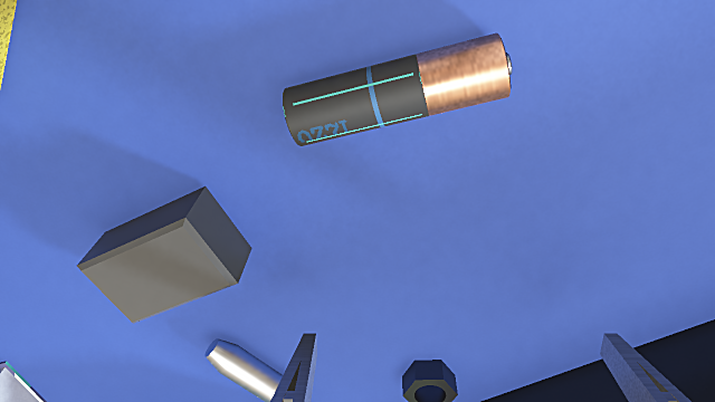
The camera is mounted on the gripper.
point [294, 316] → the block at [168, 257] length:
50 millimeters.
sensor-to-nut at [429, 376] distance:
165 millimeters.
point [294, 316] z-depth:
164 millimeters.
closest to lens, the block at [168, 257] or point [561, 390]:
The block at [168, 257].
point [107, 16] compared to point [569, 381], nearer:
Point [107, 16].
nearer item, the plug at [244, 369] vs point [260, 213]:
Point [260, 213].
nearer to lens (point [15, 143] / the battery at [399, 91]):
The battery at [399, 91].
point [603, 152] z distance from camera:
128 millimeters.
